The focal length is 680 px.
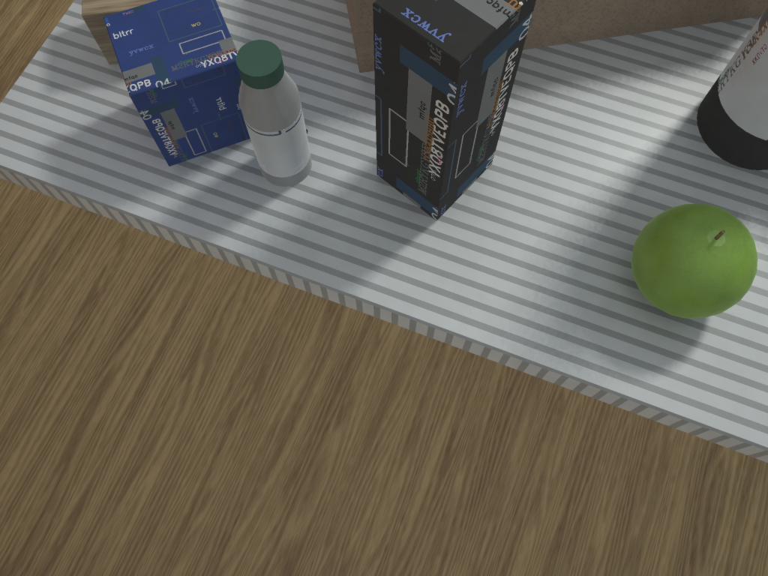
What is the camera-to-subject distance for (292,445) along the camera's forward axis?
1288 mm

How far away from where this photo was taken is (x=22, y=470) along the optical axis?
127.2 cm

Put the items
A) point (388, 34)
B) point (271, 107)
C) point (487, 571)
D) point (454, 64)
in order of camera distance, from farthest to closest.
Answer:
point (487, 571) > point (271, 107) > point (388, 34) > point (454, 64)

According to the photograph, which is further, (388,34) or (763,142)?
(763,142)

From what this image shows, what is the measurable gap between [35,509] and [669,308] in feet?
3.957

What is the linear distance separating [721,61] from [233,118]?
43.1 cm

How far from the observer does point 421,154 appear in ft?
1.570

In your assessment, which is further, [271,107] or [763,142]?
[763,142]

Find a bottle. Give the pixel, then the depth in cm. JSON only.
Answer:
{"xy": [273, 114], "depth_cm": 47.0}

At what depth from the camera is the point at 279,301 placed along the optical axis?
54.91 inches

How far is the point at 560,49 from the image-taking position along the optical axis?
1.996 feet

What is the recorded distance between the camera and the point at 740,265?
1.487 feet

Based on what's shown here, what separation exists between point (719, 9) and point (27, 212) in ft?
4.542

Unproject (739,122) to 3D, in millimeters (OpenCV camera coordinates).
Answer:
(277, -129, 527)

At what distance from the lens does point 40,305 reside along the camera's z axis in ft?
4.570

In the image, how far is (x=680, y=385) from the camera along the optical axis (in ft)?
1.626

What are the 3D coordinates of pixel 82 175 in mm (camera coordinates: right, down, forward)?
(-251, -94, 562)

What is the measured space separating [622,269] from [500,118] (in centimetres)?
15.3
